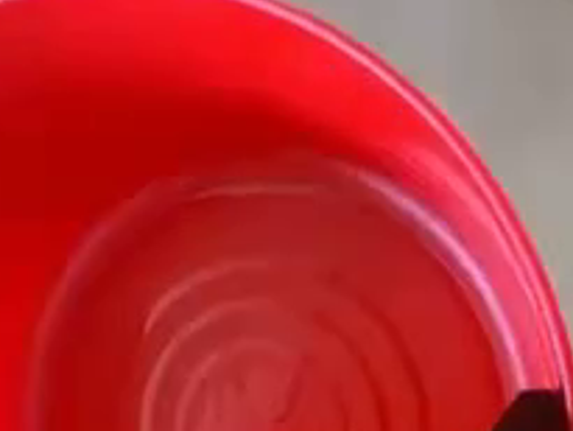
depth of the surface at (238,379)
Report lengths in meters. The depth is 0.134 meters.
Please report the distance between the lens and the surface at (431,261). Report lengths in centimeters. I'd estimate 12.5 centimeters.
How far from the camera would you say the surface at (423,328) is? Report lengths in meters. Maybe 0.124 meters.
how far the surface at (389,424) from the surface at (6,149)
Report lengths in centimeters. Around 6.3 centimeters, point to point.
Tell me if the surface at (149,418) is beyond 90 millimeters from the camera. Yes
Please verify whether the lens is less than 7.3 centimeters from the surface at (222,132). No
